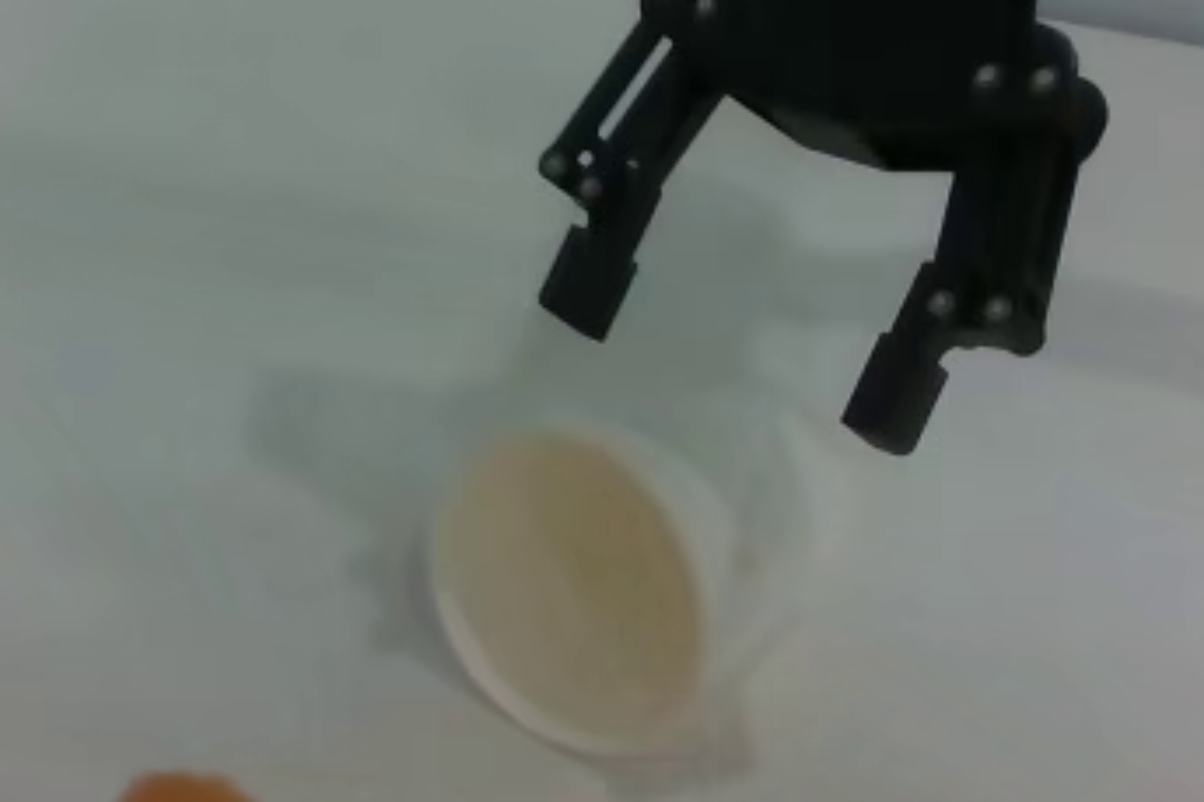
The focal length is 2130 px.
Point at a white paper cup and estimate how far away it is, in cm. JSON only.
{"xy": [610, 593], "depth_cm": 48.4}
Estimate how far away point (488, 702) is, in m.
0.472
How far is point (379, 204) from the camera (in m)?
0.679
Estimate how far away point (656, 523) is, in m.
0.475
